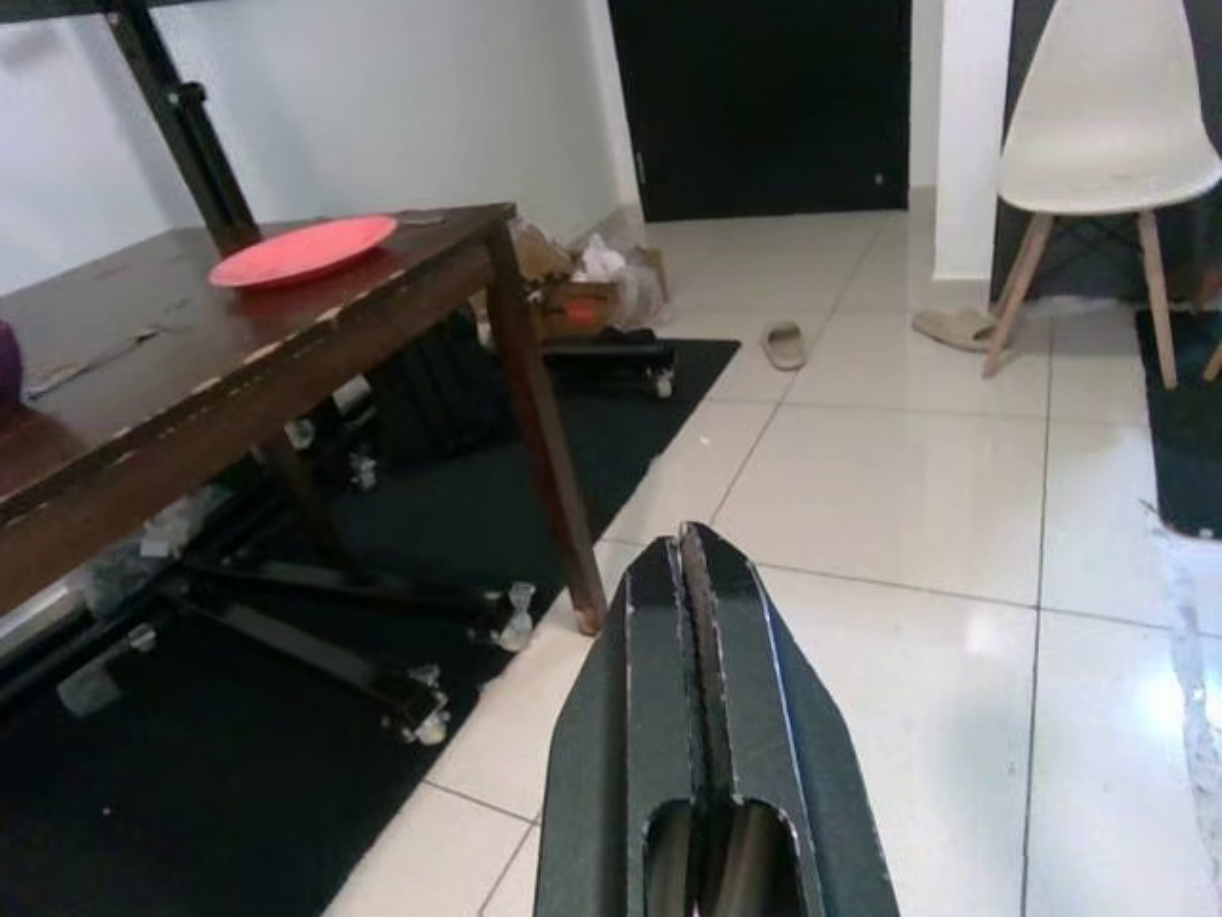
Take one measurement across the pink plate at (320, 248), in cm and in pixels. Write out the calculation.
Actual span ≈ 19.6 cm
Endpoints: (211, 280), (394, 228)
Span in pixels = √((394 - 211)² + (280 - 228)²) = 190 px
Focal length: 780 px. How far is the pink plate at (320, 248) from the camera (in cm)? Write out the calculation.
Distance = focal length · actual span / span in pixels = 780 · 19.6 / 190 = 80.5 cm
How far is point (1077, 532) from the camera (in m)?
1.160
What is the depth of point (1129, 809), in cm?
81.4
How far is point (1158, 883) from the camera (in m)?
0.750
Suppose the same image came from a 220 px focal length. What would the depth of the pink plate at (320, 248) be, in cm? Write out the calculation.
Distance = focal length · actual span / span in pixels = 220 · 19.6 / 190 = 22.7 cm
